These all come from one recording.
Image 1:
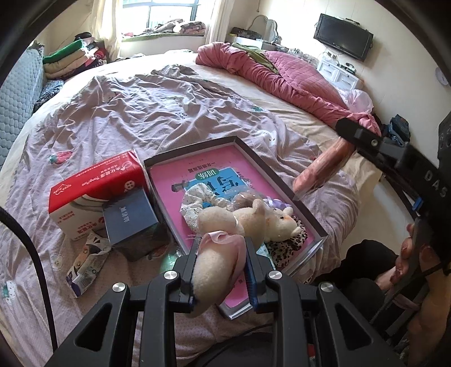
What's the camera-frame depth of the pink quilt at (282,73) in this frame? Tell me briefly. 0.769 metres.
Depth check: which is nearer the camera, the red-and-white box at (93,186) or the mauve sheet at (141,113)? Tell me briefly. The red-and-white box is closer to the camera.
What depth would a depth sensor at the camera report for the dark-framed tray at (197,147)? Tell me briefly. About 0.359 metres.
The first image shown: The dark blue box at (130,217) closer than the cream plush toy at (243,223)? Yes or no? no
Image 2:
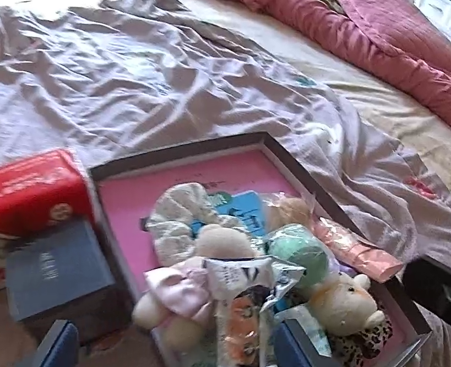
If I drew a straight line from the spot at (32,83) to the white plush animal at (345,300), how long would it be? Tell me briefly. roughly 0.535 metres
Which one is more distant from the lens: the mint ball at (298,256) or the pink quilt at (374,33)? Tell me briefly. That's the pink quilt.
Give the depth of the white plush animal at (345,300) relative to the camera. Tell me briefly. It's about 0.230 metres away.
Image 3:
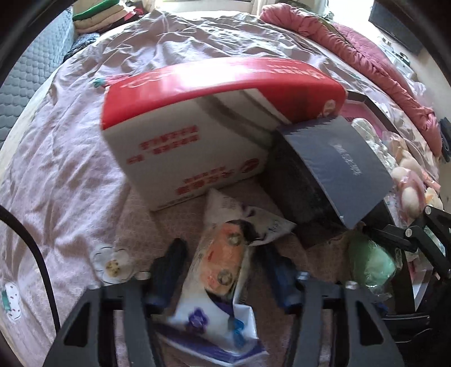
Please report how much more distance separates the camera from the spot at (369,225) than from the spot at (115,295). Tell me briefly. The spot at (369,225) is farther by 0.052 metres.
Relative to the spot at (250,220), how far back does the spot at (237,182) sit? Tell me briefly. Close to 0.030 metres.
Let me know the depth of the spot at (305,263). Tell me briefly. I'd estimate 0.113 metres.
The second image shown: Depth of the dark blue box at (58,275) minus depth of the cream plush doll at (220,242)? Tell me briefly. -0.046 metres.
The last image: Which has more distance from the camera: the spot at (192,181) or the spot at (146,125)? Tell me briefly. I'd go with the spot at (192,181).
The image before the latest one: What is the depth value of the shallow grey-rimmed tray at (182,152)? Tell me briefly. The shallow grey-rimmed tray at (182,152) sits about 0.377 metres away.
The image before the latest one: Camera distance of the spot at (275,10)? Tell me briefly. 0.967 metres.
